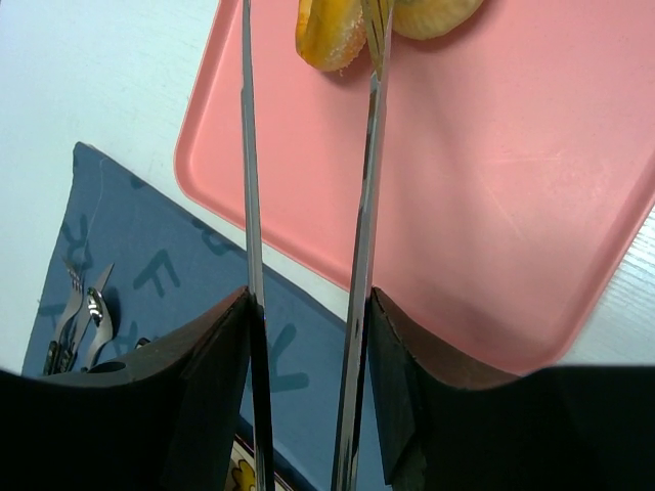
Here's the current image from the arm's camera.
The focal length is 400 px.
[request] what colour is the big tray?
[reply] pink
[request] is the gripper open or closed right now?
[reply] it's open
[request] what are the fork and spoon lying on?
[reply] the fork and spoon are lying on a blue cloth.
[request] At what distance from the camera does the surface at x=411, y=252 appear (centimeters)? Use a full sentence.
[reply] The range from the camera to the surface at x=411, y=252 is 24.0 cm.
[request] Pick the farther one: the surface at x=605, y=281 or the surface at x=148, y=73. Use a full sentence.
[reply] Of the surface at x=605, y=281 and the surface at x=148, y=73, the more distant from the viewpoint is the surface at x=148, y=73.
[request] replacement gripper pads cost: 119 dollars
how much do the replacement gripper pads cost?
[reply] 119 dollars
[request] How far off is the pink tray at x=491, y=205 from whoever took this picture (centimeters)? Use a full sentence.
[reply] The pink tray at x=491, y=205 appears at a camera distance of 21.7 cm.
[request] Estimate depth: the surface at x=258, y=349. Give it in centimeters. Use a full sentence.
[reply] The depth of the surface at x=258, y=349 is 13.7 cm.
